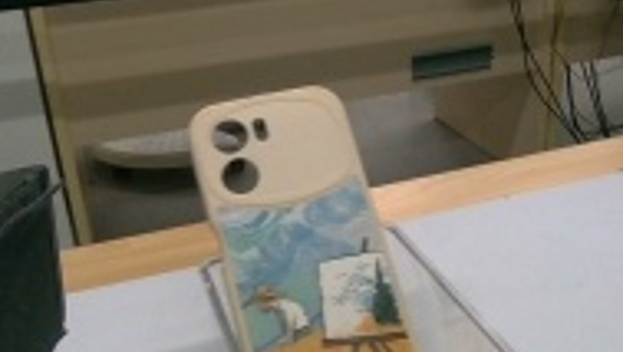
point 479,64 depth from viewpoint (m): 1.73
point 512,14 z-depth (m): 1.70
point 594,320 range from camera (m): 0.40
